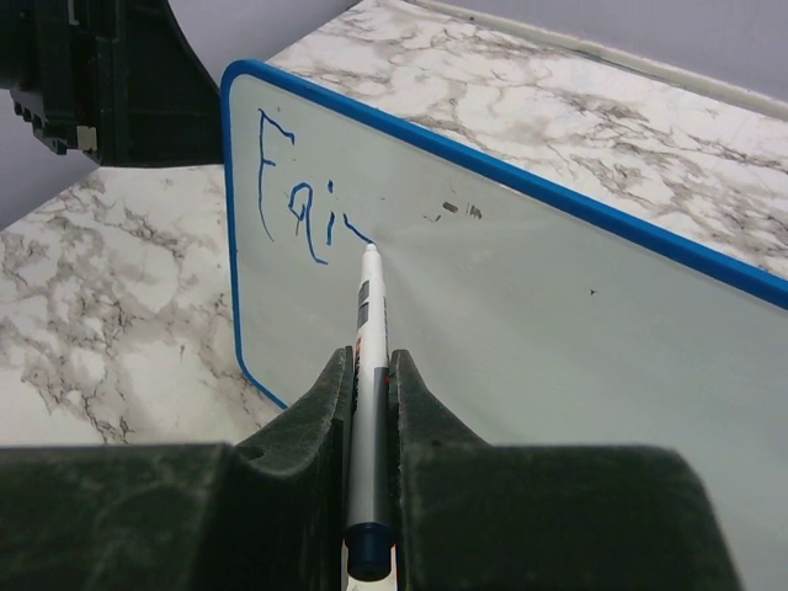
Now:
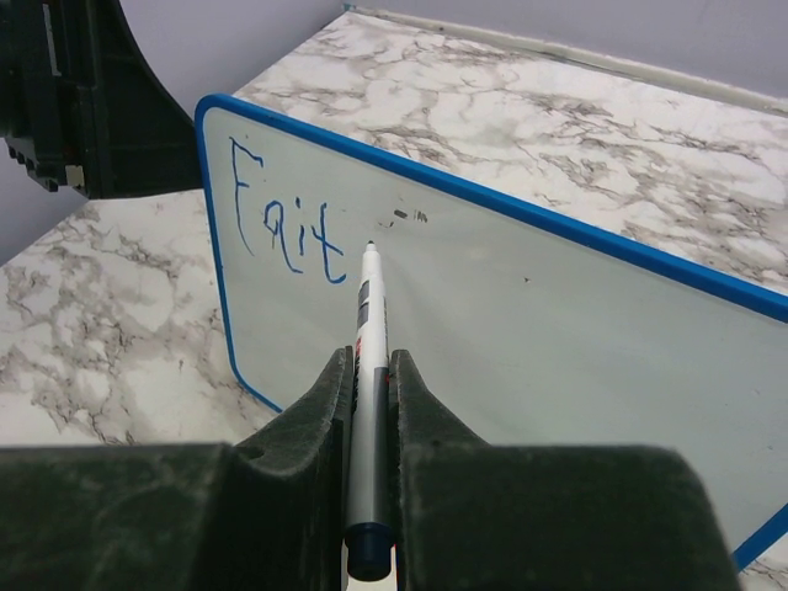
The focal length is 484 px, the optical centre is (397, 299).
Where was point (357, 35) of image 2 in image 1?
[385, 18]
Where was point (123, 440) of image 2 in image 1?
[117, 426]
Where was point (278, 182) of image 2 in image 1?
[310, 163]
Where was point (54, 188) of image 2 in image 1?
[62, 151]
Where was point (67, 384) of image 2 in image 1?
[60, 363]
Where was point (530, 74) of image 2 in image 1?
[563, 71]
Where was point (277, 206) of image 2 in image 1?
[306, 189]
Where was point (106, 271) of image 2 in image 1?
[108, 245]
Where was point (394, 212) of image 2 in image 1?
[443, 205]
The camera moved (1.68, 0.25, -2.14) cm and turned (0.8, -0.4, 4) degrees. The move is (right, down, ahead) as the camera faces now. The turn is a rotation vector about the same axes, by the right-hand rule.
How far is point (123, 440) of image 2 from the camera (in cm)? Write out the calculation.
Match in image 1: (117, 426)
Lens distortion: small
With the camera's turn undone = (117, 426) rotated by (-0.8, 0.4, -4) degrees = (130, 452)
Shift in y = 452 - 440 = 12 px
Pixels from centre = 452 - 299 = 153 px
Depth = (focal length * move down - pixels from centre * move ahead) / shift = (484 * 0.25 - 153 * (-2.14)) / 12 = (121 - (-327.42)) / 12 = 448.42 / 12 = 37.4 cm
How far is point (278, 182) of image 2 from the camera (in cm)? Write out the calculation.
Match in image 1: (310, 163)
Lens distortion: small
With the camera's turn undone = (310, 163) rotated by (-0.8, 0.4, -4) degrees = (305, 177)
Shift in x = 305 - 278 = 27 px
Pixels from centre = 305 - 397 = -92 px
Depth = (focal length * move right - pixels from centre * move ahead) / shift = (484 * 1.68 - (-92) * (-2.14)) / 27 = (813.12 - 196.88) / 27 = 616.24 / 27 = 22.8 cm
